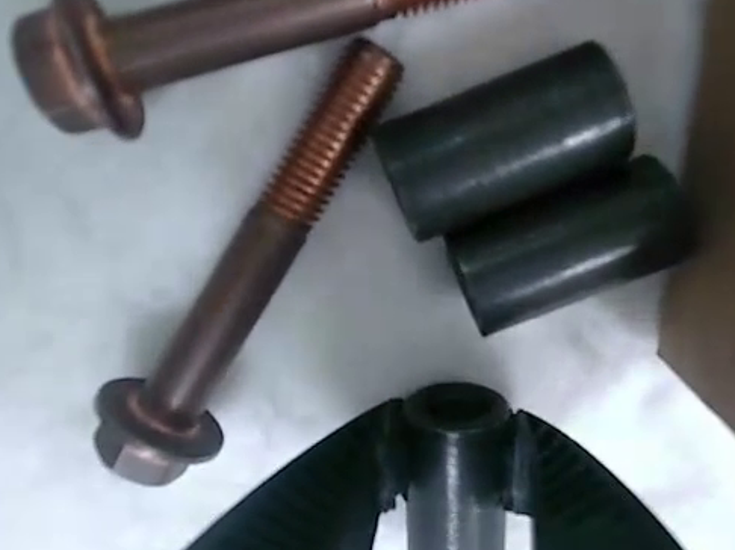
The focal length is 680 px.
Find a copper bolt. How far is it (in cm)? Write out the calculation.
Position in the image: (156, 431)
Endpoints: (120, 473), (367, 135)
Size in pixels = sqrt((367 - 120)^2 + (473 - 135)^2) = 419 px
True size: about 6.4 cm
Distance from the camera = focal length * true size / size in pixels = 680 * 6.4 / 419 = 10.4 cm
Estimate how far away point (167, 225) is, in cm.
10.6
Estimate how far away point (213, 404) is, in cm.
11.9
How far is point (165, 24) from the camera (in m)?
0.091
